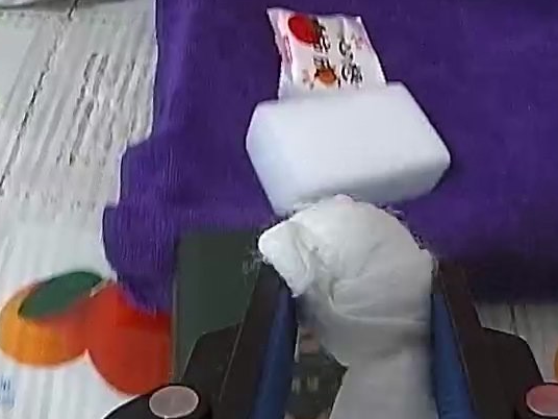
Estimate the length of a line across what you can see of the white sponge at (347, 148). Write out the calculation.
True span ~ 8.7 cm
Edge pixels: (251, 160), (439, 137)
Span in pixels = sqrt((439 - 251)**2 + (160 - 137)**2) = 189 px
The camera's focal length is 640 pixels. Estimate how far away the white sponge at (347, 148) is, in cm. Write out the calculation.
Distance = focal length * true span / span in pixels = 640 * 8.7 / 189 = 29.5 cm
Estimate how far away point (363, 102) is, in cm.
29.2
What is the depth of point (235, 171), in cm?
27.2
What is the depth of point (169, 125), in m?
0.269
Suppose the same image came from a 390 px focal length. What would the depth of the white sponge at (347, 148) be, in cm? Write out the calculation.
Distance = focal length * true span / span in pixels = 390 * 8.7 / 189 = 18.0 cm
